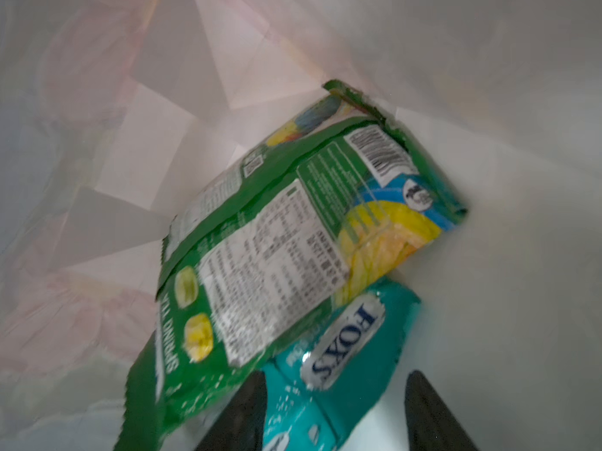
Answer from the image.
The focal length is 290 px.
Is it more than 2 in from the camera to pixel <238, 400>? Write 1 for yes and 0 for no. 1
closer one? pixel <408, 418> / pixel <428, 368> pixel <408, 418>
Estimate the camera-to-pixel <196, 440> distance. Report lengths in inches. about 6.3 in
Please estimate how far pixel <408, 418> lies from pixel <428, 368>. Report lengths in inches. about 2.0 in
